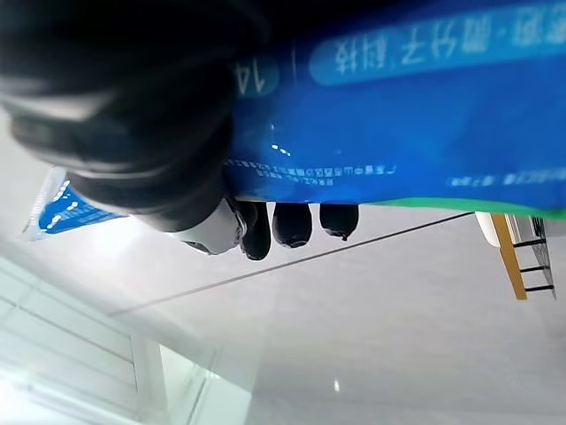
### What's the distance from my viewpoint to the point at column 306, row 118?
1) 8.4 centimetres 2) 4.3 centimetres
1) 8.4 centimetres

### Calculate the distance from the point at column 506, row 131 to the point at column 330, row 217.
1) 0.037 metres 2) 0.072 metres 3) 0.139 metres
2) 0.072 metres

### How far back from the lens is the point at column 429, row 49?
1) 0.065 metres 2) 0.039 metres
1) 0.065 metres

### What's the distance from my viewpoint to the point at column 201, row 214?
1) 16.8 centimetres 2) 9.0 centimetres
2) 9.0 centimetres

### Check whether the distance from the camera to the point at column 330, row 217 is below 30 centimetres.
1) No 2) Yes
2) Yes

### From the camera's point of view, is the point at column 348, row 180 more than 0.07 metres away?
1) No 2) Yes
2) Yes

